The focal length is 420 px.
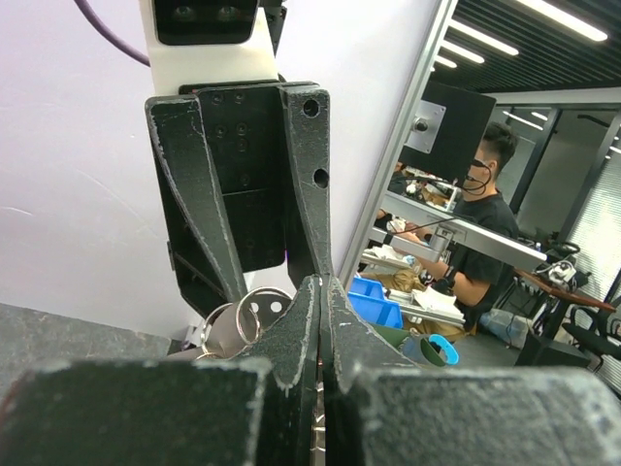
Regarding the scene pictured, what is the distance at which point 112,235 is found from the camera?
84.5 centimetres

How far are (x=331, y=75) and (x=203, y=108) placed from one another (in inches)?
26.90

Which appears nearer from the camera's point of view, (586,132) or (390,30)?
(390,30)

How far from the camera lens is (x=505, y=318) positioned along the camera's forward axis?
3.88 m

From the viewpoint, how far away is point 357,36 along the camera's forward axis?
31.65 inches

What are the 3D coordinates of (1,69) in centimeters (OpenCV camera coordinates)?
(-53.9, -28.6, 74.6)

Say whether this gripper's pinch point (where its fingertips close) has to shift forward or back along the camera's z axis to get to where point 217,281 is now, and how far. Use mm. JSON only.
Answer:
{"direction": "forward", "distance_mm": 40}

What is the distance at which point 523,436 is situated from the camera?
29 mm

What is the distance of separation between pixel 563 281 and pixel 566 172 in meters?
2.16

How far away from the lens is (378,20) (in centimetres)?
80.0

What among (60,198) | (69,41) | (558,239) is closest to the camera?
(69,41)

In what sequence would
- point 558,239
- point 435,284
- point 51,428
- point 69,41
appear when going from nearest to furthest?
point 51,428 < point 69,41 < point 435,284 < point 558,239

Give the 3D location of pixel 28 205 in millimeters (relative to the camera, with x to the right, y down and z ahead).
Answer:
(-535, -53, 810)

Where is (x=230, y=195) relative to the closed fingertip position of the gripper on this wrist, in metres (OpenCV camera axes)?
(-0.044, -0.038, 0.063)

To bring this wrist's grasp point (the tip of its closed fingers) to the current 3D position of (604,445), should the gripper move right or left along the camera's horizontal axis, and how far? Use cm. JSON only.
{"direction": "right", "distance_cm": 1.7}

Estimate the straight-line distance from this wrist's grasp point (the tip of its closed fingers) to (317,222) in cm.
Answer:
4.8

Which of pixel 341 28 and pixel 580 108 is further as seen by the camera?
pixel 580 108

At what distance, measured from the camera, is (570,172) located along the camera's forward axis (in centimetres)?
443.6

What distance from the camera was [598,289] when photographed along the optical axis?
3.86 metres

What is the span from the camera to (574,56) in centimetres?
397.2

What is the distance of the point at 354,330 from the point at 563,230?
4922 mm

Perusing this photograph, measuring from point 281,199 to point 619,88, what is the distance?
5.31 metres

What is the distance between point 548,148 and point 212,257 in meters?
5.48

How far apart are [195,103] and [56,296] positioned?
846 mm

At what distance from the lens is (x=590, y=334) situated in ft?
10.63

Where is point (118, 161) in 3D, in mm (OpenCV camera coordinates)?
(-365, -136, 810)
